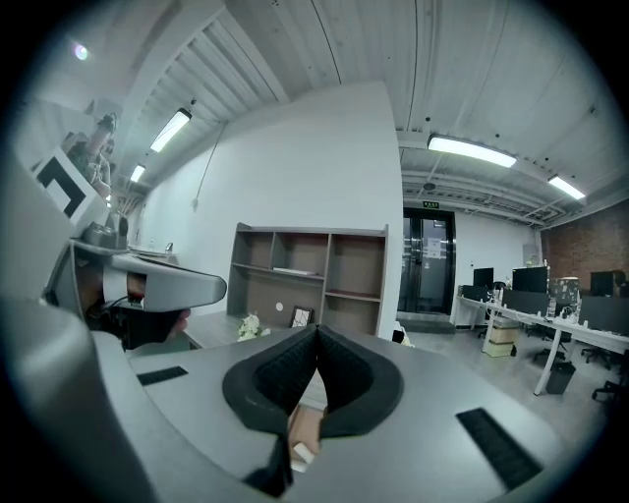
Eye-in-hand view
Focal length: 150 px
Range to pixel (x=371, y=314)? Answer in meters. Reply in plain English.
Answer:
The distance from the camera to pixel (x=371, y=314) comes out to 0.700 m.
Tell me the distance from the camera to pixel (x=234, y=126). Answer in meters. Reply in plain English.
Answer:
The camera depth at pixel (x=234, y=126) is 1.369 m.
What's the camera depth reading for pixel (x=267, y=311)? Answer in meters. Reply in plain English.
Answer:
Pixel (x=267, y=311) sits 0.892 m from the camera.
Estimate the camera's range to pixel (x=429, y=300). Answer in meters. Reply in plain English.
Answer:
The distance between the lens and pixel (x=429, y=300) is 2.940 m.
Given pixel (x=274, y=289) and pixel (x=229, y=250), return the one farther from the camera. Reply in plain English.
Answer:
Ranking pixel (x=274, y=289) and pixel (x=229, y=250) by depth, the farther comes out as pixel (x=229, y=250).
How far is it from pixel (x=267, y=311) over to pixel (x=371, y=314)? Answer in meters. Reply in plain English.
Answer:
The vector from pixel (x=267, y=311) to pixel (x=371, y=314) has a length of 0.630 m.
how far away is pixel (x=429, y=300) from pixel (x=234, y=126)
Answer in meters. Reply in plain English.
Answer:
The segment joining pixel (x=234, y=126) and pixel (x=429, y=300) has a length of 4.841 m.
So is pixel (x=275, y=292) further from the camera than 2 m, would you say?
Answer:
no
